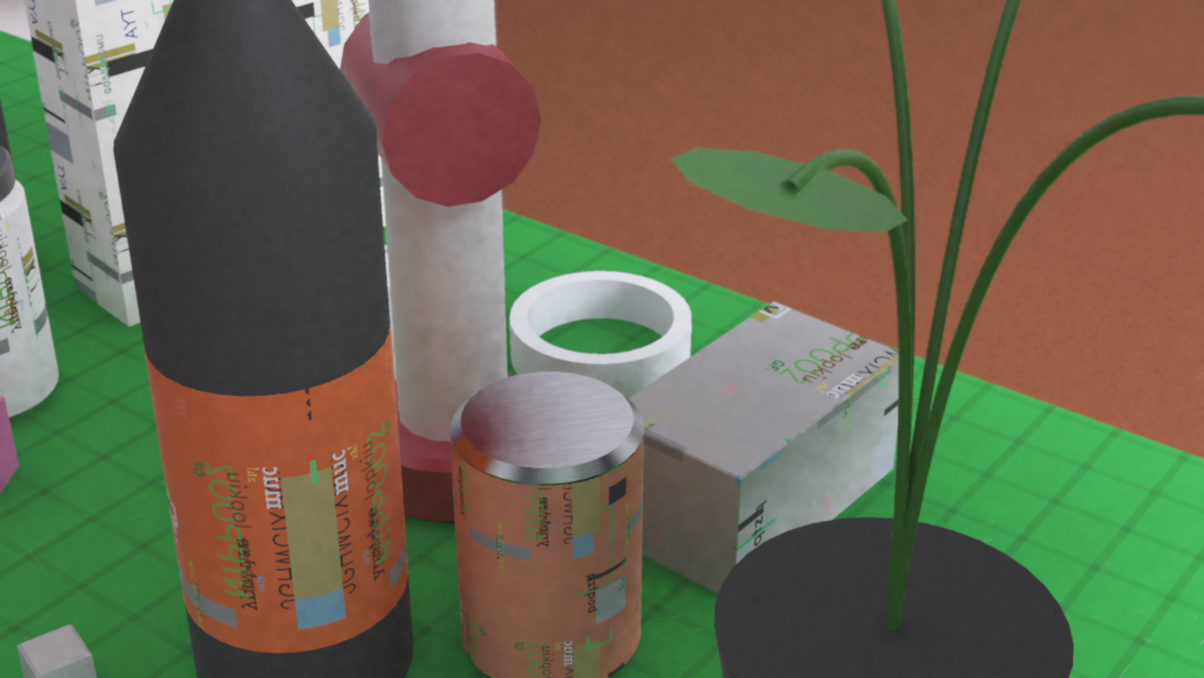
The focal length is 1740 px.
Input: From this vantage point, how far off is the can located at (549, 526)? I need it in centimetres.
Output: About 64.6 cm
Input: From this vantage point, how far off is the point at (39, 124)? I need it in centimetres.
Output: About 116.0 cm
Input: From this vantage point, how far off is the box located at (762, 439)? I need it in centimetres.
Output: About 73.2 cm
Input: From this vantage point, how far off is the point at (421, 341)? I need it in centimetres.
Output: About 75.8 cm
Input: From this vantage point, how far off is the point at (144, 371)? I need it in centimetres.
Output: About 89.8 cm
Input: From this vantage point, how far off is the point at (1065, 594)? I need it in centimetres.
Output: About 74.7 cm
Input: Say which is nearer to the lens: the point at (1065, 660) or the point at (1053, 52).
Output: The point at (1065, 660)
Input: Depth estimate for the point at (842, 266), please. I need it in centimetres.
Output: About 233.9 cm
